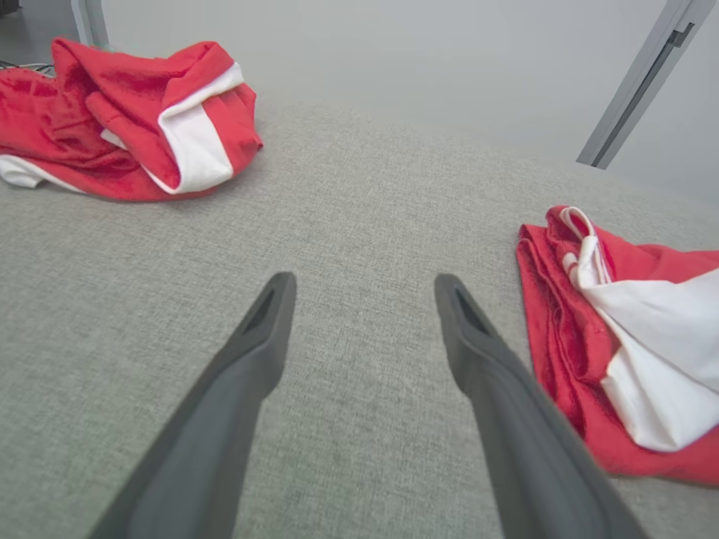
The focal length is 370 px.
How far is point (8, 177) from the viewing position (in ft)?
0.710

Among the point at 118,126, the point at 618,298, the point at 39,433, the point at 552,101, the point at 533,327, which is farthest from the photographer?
the point at 552,101

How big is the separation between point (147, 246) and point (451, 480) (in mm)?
185

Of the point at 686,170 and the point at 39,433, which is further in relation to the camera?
the point at 686,170

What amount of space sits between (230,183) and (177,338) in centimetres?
11.9

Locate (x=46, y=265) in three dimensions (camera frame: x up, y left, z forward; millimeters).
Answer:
(2, 155, 184)

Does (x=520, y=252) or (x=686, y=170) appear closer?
(x=520, y=252)

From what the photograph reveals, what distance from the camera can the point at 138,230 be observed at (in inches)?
8.15

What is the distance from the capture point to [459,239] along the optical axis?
9.10 inches

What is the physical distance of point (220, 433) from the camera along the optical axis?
6.6 centimetres

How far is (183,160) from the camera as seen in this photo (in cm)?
20.4

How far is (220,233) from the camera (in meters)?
0.211

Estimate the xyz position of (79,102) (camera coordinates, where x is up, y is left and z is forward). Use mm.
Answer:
(92, 155, 201)

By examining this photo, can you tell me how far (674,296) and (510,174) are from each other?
0.179m

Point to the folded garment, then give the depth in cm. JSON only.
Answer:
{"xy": [686, 352], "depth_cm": 15.3}

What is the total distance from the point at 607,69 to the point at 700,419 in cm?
61.8

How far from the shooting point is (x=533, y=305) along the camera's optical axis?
192 mm

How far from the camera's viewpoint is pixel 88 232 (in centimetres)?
20.2
